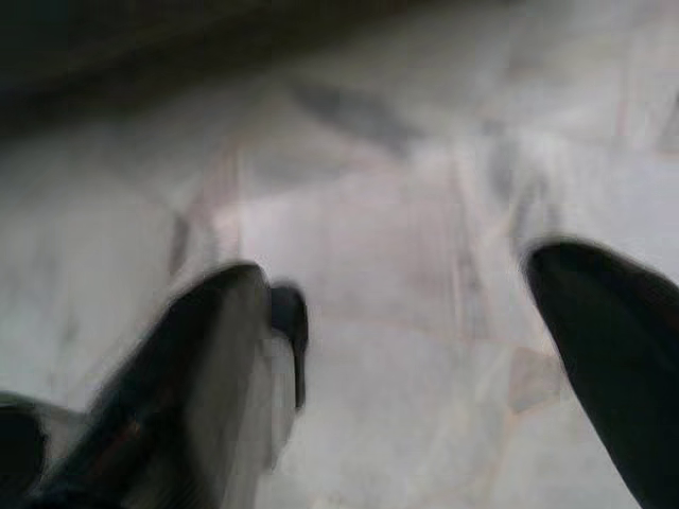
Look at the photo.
| the spot at pixel (371, 341) depth value | 634 millimeters |
| the spot at pixel (622, 294) depth value | 71 millimeters |
| the spot at pixel (57, 339) depth value | 669 millimeters |
| the spot at pixel (310, 31) depth value | 804 millimeters |
| the spot at pixel (634, 326) depth value | 67 millimeters |
| the spot at pixel (515, 384) depth value | 624 millimeters |
